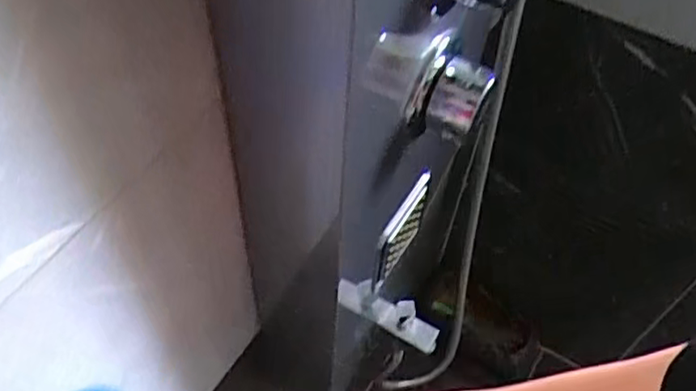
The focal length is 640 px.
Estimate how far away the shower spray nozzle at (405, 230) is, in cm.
55.5
